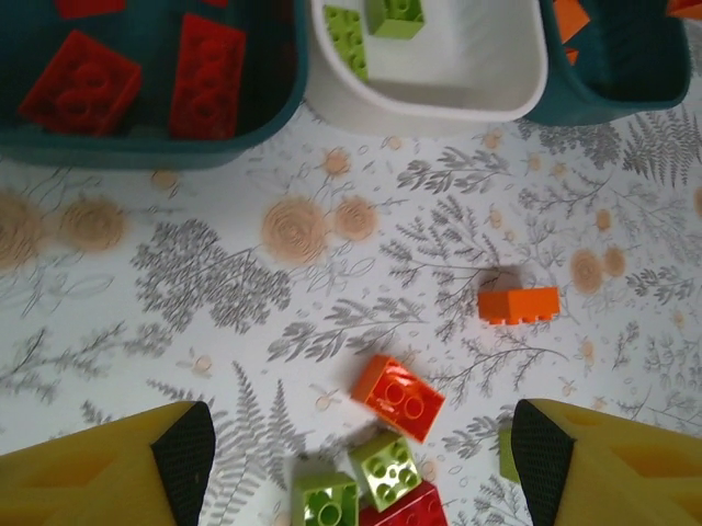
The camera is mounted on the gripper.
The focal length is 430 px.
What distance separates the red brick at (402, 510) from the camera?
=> Roughly 0.247 m.
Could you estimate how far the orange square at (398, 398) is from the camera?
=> Roughly 0.252 m.
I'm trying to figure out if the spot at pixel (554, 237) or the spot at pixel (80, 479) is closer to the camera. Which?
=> The spot at pixel (80, 479).
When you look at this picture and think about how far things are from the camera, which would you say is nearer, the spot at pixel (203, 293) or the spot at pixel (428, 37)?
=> The spot at pixel (203, 293).
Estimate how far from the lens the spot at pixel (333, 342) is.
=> Roughly 0.262 m.
